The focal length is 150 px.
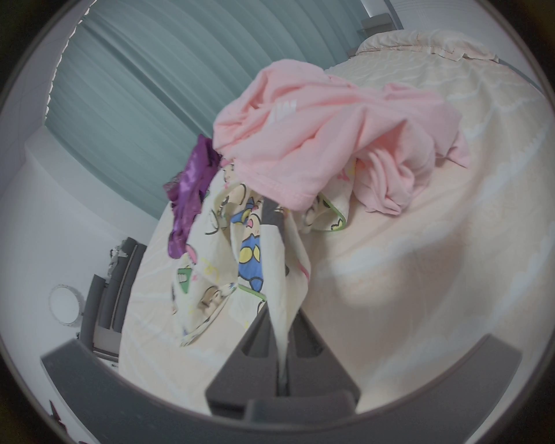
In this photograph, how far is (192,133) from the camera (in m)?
1.114

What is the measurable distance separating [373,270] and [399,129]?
92mm

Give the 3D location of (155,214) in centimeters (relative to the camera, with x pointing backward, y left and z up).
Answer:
(-186.8, 182.8, 12.0)

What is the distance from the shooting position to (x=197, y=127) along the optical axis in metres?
1.083

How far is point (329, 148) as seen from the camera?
77 millimetres

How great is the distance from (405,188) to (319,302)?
0.317ft

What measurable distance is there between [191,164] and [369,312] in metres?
0.274

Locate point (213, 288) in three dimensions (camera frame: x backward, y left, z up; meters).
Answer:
(-0.150, 0.070, -0.074)

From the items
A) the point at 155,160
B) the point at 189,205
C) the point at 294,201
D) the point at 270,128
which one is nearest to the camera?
the point at 294,201

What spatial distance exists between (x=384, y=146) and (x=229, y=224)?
0.422 ft

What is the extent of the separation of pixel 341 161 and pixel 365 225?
5.8 cm

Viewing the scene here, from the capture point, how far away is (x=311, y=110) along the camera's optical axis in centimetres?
9.1

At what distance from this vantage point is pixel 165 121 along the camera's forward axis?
0.975m

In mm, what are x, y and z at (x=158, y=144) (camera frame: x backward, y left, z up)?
(-1120, 1167, 768)

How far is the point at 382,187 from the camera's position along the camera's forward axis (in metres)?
0.079

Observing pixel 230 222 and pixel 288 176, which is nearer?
pixel 288 176

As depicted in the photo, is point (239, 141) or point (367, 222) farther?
point (239, 141)

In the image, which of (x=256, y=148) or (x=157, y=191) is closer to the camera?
(x=256, y=148)

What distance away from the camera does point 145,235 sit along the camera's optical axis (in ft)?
5.481

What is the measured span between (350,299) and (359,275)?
0.70 inches

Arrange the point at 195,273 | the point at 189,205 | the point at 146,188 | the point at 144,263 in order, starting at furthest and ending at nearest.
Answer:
the point at 146,188 > the point at 144,263 > the point at 189,205 > the point at 195,273

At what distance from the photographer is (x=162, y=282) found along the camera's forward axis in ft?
0.901

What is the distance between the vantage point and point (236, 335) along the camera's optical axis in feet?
0.403
